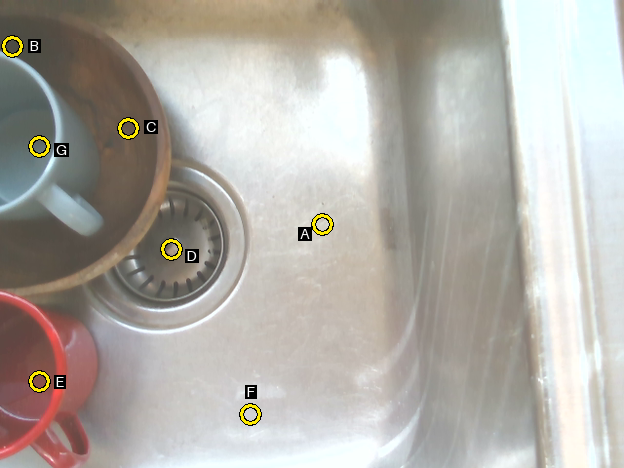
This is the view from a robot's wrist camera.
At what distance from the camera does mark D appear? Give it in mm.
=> About 402 mm.
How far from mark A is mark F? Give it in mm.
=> About 135 mm.
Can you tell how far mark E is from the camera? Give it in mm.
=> About 364 mm.
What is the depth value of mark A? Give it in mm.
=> About 404 mm.
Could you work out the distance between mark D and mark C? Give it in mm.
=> About 85 mm.
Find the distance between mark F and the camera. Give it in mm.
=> About 391 mm.
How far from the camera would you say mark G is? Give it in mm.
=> About 379 mm.
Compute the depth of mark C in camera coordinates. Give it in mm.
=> About 390 mm.
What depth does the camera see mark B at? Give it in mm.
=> About 373 mm.
